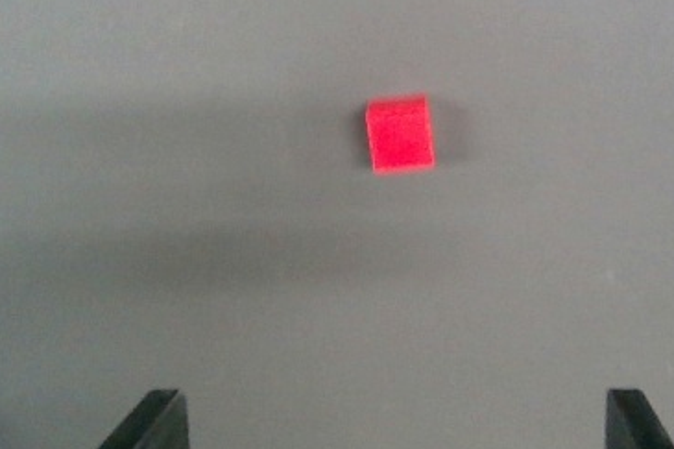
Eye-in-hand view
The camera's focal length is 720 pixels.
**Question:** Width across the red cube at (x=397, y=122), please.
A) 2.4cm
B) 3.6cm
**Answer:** B

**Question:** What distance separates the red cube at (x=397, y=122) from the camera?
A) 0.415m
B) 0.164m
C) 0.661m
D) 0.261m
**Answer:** A

